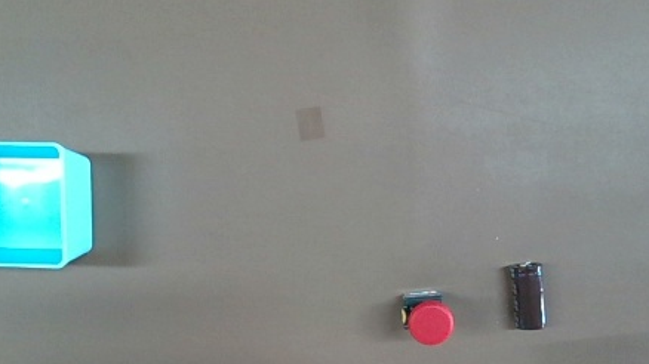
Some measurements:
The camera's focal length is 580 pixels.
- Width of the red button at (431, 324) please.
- 1.6 in.
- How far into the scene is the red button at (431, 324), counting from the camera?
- 19.5 in.
